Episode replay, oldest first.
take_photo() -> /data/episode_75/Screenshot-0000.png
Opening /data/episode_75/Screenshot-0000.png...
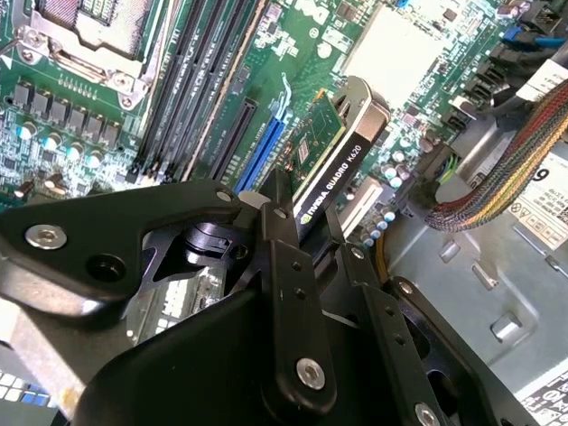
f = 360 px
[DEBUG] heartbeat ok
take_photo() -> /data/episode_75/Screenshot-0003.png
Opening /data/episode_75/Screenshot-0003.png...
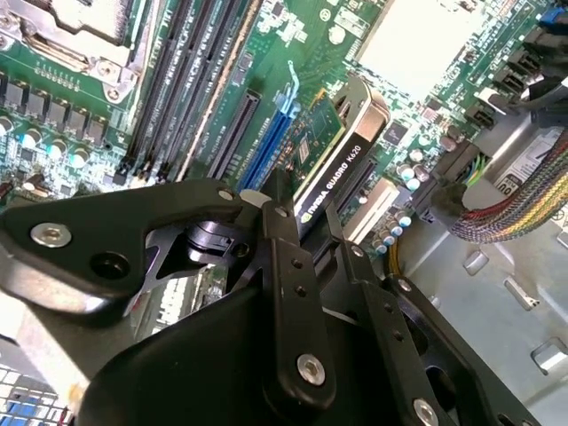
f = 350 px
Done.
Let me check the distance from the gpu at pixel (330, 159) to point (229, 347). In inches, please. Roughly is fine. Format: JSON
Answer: {"estimate_in": 3}
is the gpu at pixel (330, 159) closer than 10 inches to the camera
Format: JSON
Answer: {"estimate": true}
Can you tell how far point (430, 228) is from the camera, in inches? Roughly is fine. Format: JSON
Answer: {"estimate_in": 9}
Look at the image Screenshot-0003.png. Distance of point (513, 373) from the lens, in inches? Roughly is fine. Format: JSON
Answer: {"estimate_in": 6}
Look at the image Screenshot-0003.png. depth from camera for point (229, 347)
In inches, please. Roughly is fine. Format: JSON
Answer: {"estimate_in": 3}
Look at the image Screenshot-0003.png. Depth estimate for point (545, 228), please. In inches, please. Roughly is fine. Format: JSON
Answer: {"estimate_in": 7}
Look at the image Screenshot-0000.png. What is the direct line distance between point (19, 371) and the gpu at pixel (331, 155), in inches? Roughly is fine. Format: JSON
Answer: {"estimate_in": 4}
